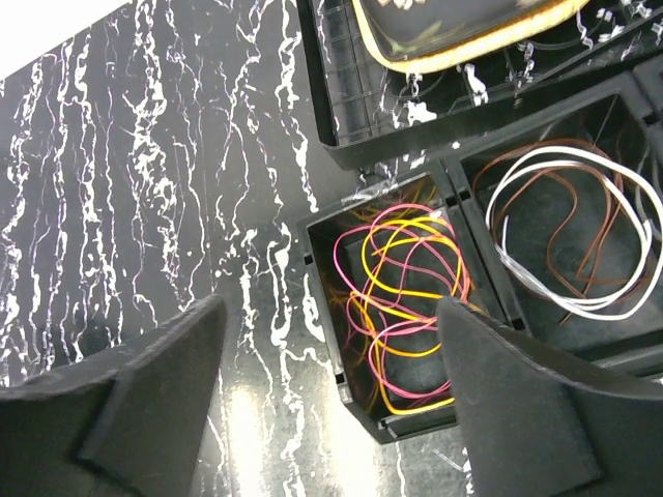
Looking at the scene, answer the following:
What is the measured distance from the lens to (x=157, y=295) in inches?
18.27

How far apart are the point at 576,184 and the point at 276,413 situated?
32.5cm

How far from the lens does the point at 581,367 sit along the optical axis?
0.271ft

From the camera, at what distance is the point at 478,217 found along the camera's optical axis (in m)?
0.26

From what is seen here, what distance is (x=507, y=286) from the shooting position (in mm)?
248

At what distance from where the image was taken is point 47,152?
60.1 cm

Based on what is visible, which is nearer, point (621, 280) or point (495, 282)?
point (495, 282)

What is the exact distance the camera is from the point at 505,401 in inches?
3.66

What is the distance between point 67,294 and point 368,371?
43.3 centimetres

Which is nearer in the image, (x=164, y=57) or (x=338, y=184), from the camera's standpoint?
(x=338, y=184)

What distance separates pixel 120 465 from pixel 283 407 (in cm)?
31.9

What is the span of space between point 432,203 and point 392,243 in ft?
0.17

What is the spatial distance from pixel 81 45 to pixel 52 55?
69 millimetres

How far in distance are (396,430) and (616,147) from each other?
0.25 metres

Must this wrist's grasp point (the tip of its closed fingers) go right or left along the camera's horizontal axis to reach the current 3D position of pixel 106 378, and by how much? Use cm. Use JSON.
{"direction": "left", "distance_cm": 4.2}

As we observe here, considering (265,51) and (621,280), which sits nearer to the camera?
(621,280)

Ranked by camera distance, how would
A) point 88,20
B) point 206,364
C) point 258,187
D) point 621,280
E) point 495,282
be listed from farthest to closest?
point 88,20
point 258,187
point 621,280
point 495,282
point 206,364

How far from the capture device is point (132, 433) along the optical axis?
0.08 m

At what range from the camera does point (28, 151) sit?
62.2 cm

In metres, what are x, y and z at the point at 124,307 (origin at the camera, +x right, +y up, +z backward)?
(-0.252, -0.065, -0.482)

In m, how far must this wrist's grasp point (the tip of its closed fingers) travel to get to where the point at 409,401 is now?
0.20

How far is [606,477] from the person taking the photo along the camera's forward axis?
0.06 metres

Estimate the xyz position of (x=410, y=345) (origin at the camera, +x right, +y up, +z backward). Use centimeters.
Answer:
(6.2, -7.7, -33.7)

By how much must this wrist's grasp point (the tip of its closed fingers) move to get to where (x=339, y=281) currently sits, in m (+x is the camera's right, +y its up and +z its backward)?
(0.005, -0.003, -0.179)

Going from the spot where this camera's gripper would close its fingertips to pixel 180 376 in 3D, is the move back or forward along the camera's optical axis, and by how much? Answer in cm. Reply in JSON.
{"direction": "back", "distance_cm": 4.2}

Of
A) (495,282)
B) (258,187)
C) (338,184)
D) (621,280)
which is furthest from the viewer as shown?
(258,187)

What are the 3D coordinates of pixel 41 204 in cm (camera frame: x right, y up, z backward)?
(-42.7, 7.1, -58.4)
